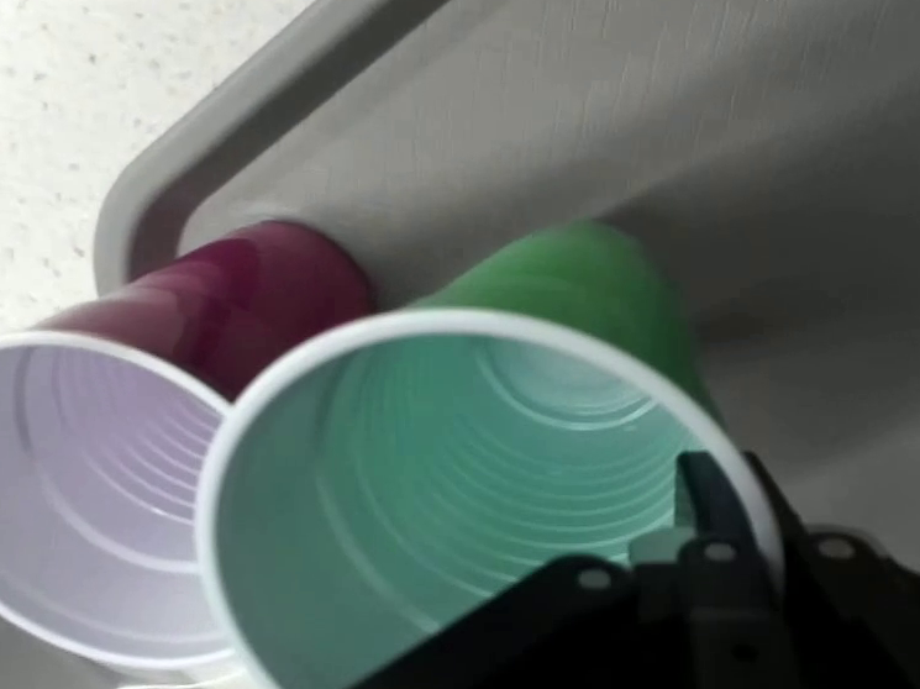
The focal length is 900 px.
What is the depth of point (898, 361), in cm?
29.7
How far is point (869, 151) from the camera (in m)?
0.264
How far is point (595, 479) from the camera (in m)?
0.239
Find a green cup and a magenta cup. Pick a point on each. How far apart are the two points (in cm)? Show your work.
Green cup: pixel (445, 448), depth ≈ 22.1 cm
Magenta cup: pixel (61, 424), depth ≈ 23.6 cm
Difference in the image plane ≈ 10.2 cm
Depth difference = 23.6 - 22.1 = 1.5 cm
Distance = √(difference in the image plane² + depth difference²) = √(10.2² + 1.5²) = 10.3 cm
